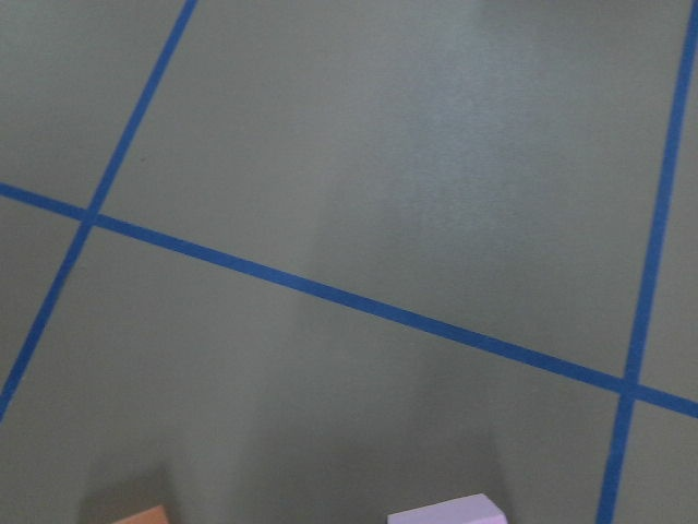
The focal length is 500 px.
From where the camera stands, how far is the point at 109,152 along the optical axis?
39.8cm

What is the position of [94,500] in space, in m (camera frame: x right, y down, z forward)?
(-0.170, 0.160, 0.334)

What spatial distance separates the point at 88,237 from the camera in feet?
1.249

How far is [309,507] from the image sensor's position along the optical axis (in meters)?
0.327

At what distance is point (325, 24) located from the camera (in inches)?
16.31

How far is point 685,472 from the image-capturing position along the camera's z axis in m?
0.320

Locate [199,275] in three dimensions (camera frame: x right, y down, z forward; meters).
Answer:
(-0.110, 0.011, 0.368)

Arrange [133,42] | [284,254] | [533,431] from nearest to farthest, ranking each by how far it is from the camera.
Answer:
[533,431] < [284,254] < [133,42]

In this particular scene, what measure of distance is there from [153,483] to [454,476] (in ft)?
0.654

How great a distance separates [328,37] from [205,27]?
105mm

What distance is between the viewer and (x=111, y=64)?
1.370 ft

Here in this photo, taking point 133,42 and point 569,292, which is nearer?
point 569,292

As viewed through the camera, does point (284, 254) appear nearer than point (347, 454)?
No

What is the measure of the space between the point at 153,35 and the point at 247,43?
0.267 feet

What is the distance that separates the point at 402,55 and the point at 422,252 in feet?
0.538

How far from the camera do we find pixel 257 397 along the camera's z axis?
345mm

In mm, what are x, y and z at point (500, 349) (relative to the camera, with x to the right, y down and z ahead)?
(103, 61, 344)

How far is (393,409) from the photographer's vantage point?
339mm

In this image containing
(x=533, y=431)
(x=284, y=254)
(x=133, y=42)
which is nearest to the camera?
(x=533, y=431)

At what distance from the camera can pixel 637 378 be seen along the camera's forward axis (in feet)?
1.100

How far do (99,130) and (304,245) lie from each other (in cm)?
19.4

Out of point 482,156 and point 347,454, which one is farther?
point 482,156

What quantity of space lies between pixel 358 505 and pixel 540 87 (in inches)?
13.05
